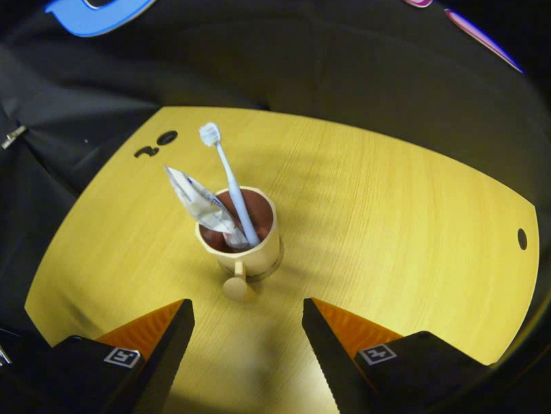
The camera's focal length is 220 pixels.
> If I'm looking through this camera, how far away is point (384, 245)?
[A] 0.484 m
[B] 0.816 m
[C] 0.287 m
C
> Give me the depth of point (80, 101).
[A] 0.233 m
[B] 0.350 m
B
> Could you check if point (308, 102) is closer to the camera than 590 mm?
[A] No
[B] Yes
B
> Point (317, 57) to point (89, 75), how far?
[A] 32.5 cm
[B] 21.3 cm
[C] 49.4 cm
C
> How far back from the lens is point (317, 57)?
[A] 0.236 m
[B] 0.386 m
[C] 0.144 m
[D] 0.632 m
A
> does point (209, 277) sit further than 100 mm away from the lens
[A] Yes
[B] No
A
